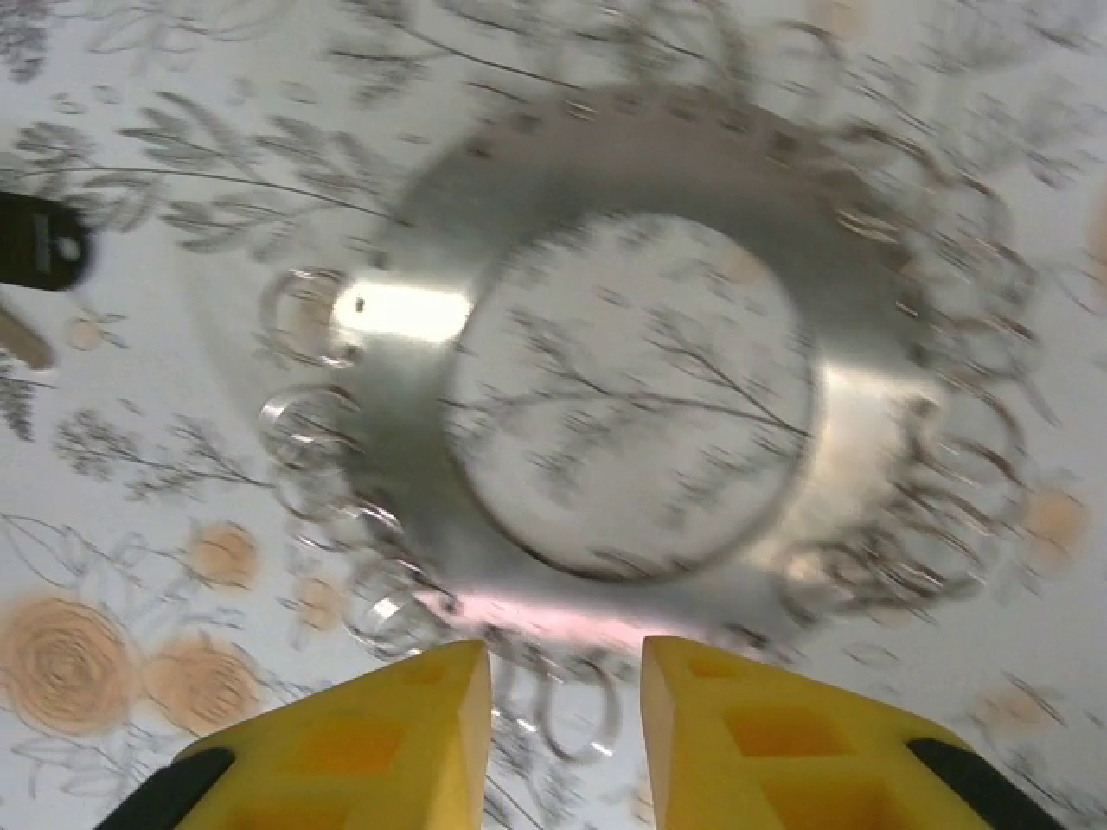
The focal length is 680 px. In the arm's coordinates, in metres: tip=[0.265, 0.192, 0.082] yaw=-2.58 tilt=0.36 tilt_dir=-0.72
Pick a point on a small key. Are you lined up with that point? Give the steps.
Small key: pixel (21, 338)
Spot straight below the gripper: (594, 536)
Error right in the picture ≈ -0.144 m
Error up in the picture ≈ 0.049 m
Picture right, in the arm's axes = (cos(yaw), sin(yaw)) = (cos(-2.58), sin(-2.58)) = (-0.846, -0.533)
Picture up, in the arm's axes = (-sin(yaw), cos(yaw)) = (0.533, -0.846)
Move = error right × picture right + error up × picture up = -0.144 × (-0.846, -0.533) + 0.049 × (0.533, -0.846) = (0.148, 0.035) m
New position = tip + move = (0.265, 0.192) + (0.148, 0.035) = (0.413, 0.227) m
Length of the move = √(0.148² + 0.035²) = 0.152 m
Lined up (within 0.02 m)? 0.152 ≥ 0.02, so no
